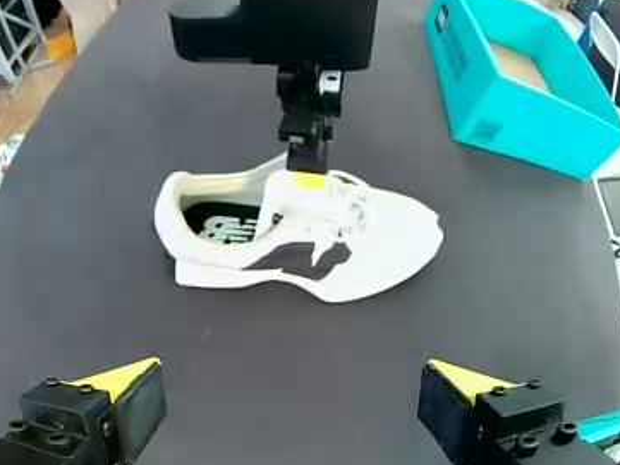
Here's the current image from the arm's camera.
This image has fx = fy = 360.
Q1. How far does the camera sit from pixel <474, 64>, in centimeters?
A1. 43.7

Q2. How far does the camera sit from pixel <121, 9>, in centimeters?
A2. 56.8

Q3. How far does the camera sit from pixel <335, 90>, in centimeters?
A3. 17.8

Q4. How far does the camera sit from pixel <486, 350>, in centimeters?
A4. 36.9

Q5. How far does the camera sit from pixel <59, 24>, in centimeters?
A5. 167.9

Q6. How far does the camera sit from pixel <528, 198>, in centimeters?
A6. 48.0

